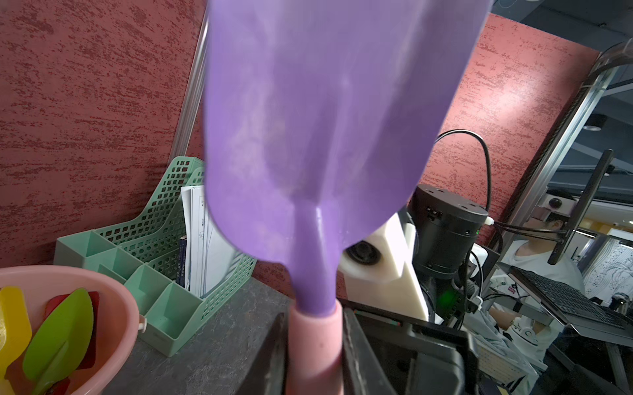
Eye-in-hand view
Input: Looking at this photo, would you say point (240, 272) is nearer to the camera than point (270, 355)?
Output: No
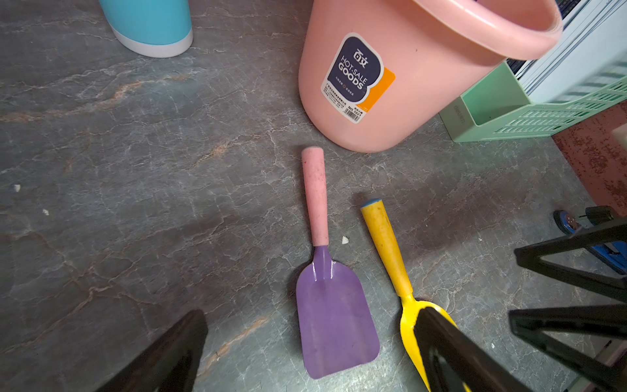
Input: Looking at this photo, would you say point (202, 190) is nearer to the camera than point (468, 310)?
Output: Yes
